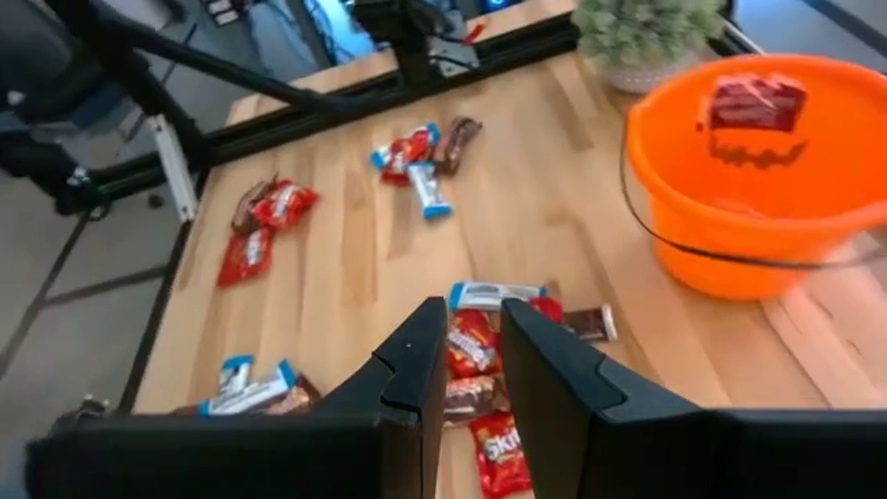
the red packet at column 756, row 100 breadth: 0.044 m.
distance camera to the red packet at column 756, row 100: 0.348 m.
